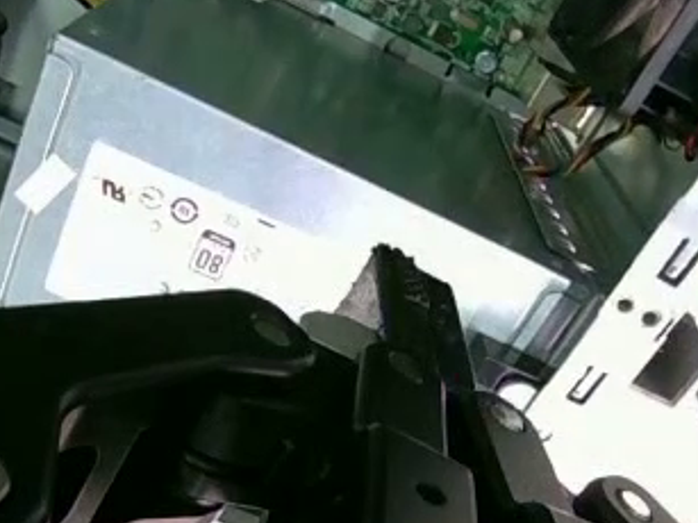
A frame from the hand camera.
the spot at pixel [424, 201]/the spot at pixel [401, 476] farther from lens: The spot at pixel [424, 201].
distant one of the spot at pixel [233, 296], the spot at pixel [82, 67]: The spot at pixel [82, 67].
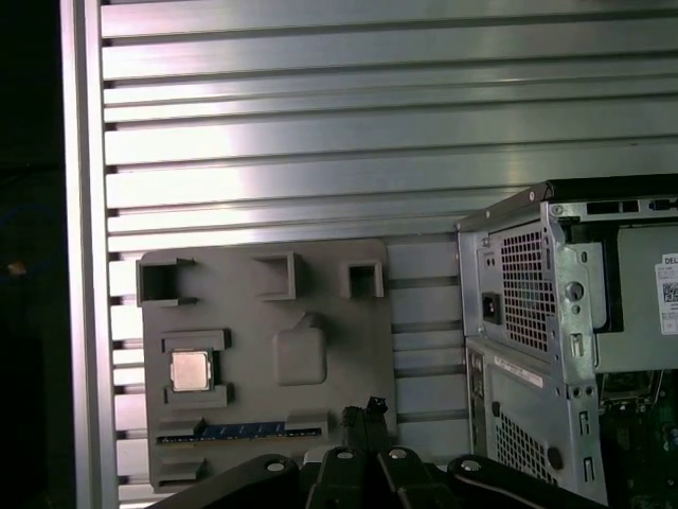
the spot at pixel [584, 200]/the spot at pixel [476, 395] farther from lens: The spot at pixel [476, 395].
